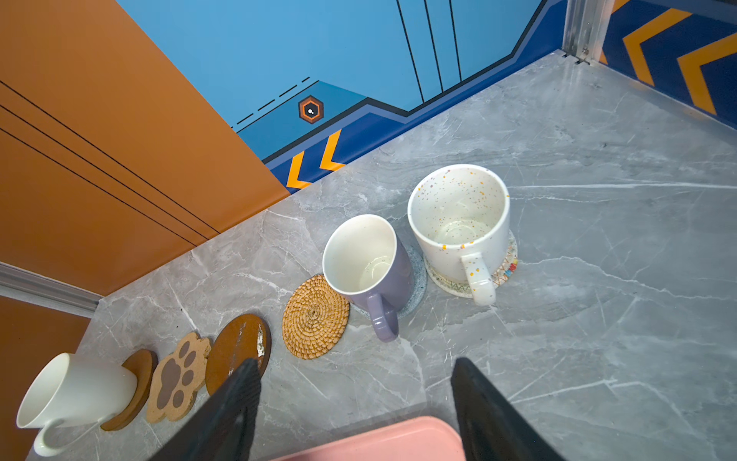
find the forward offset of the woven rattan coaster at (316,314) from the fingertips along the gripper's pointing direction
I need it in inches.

8.1 in

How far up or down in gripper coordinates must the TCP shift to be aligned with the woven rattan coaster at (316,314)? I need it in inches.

down by 7.0 in

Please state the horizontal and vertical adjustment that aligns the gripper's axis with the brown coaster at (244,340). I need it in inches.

left by 6.5 in, down by 8.9 in

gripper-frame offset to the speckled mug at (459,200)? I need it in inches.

right by 4.6 in, down by 1.0 in, forward by 8.4 in

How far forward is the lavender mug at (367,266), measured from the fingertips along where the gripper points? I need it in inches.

8.9 in

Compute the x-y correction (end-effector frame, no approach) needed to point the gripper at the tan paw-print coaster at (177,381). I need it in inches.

left by 10.9 in, down by 11.6 in

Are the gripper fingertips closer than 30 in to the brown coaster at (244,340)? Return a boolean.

true

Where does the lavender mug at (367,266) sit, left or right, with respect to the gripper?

right

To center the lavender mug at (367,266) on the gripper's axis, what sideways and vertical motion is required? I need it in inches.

right by 0.5 in, down by 4.6 in

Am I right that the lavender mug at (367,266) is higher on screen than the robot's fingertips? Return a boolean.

true

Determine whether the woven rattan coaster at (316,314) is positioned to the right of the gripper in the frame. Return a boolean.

false

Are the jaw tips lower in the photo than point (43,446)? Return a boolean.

false

